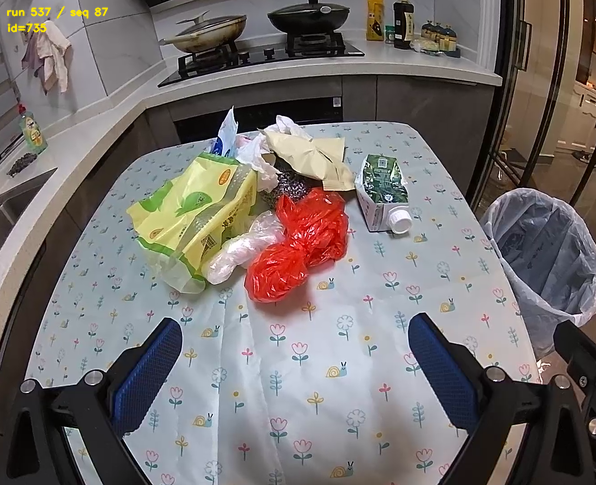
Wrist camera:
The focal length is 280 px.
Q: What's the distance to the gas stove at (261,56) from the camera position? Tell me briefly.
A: Looks like 875 mm.
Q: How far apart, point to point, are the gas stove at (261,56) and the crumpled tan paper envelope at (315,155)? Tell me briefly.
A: Just about 812 mm.
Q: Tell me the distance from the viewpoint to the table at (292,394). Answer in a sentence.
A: I'd say 227 mm.
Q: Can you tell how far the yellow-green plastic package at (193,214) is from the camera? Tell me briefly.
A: 272 mm from the camera.
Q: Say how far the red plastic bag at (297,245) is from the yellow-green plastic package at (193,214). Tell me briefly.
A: Roughly 112 mm.
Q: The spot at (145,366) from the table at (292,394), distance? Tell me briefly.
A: Somewhere around 185 mm.
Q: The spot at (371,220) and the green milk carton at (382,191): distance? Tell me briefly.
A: ~38 mm
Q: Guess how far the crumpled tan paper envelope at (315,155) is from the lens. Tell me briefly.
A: Looks like 343 mm.
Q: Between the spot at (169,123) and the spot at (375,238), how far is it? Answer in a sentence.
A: That's roughly 853 mm.
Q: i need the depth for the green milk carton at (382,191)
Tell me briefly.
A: About 331 mm from the camera.
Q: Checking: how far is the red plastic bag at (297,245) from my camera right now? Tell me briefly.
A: Depth: 282 mm.
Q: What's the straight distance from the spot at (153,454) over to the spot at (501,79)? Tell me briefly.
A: About 1332 mm apart.
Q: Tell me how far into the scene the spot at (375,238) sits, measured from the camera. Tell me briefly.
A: 338 mm or so.
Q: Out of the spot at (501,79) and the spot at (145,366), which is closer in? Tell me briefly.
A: Looks like the spot at (145,366).
